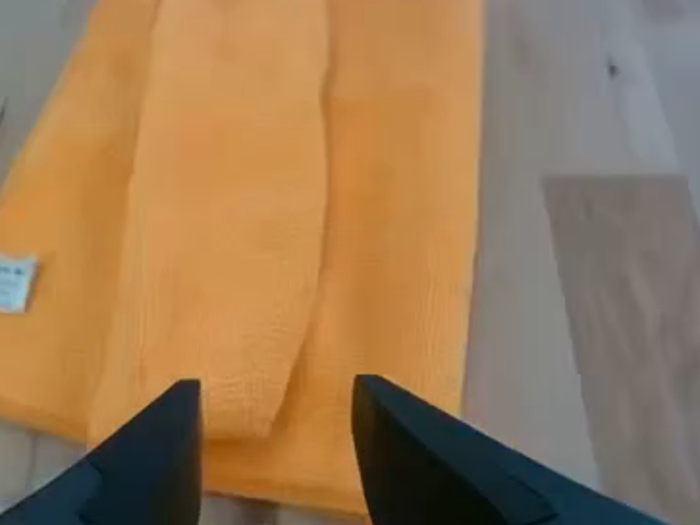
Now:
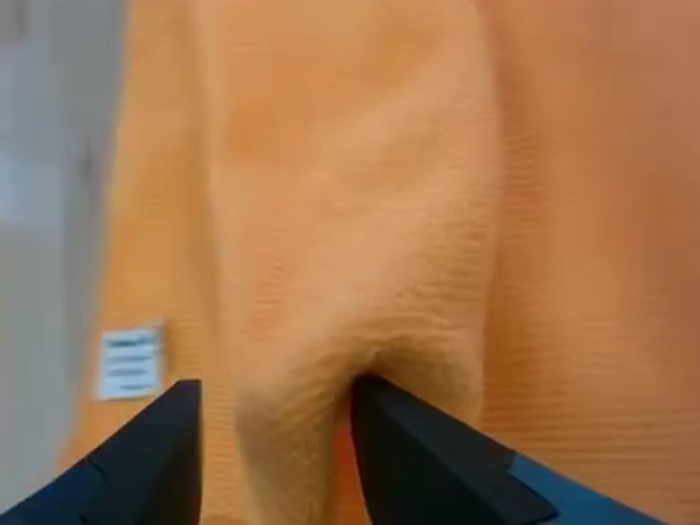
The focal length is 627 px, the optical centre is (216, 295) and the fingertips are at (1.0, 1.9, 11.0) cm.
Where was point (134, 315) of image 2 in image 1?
[15, 248]
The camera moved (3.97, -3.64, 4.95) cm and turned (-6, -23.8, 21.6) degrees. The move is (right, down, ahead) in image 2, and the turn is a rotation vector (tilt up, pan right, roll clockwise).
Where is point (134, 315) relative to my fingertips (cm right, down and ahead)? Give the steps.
Match in image 1: (15, 248)
Lens distortion: small
Without the rotation = (15, 248) rotated by (6, 23.8, -21.6) degrees = (261, 212)
Disparity in x = 261 - 134 = 127 px
Pixels from centre = 261 - 216 = 45 px
Depth = (focal length * move right - pixels from centre * move ahead) / disparity = (627 * 3.97 - 45 * 4.95) / 127 = (2489.19 - 222.75) / 127 = 2266.44 / 127 = 17.8 cm
Right of the camera = (x - centre x) * depth / focal length = (134 - 216) * 17.8 / 627 = -2.3 cm
Down from the camera = (y - centre y) * depth / focal length = (315 - 295) * 17.8 / 627 = 0.6 cm
Offset = (right, down, depth) - fingertips = (-2.3, 0.6, 17.8) - (1.0, 1.9, 11.0) = (-3.3, -1.3, 6.8) cm
Would the fingertips close on that exact spot? no
